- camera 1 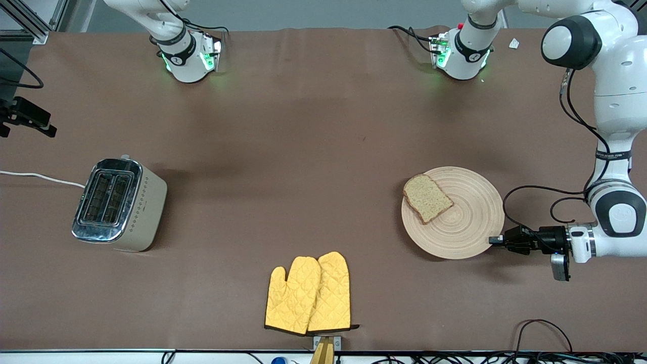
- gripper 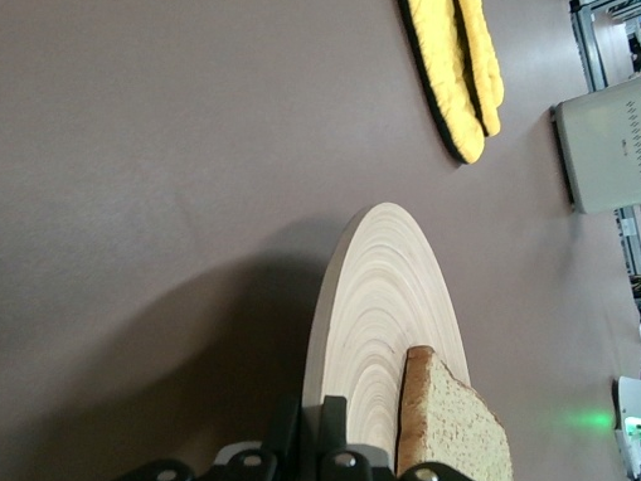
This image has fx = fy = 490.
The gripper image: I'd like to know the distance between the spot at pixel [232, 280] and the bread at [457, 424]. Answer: Approx. 140 millimeters
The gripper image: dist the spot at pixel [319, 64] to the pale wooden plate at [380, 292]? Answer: Approx. 204 millimeters
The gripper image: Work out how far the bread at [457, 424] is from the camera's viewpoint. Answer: Approx. 244 millimeters
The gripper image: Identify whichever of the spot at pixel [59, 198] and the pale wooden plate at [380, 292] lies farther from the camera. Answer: The pale wooden plate at [380, 292]
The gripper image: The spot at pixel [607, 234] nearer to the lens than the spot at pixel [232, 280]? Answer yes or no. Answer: No
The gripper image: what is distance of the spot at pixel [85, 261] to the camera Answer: Approx. 205 millimeters
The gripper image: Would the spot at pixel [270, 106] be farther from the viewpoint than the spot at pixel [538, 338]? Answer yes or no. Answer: No
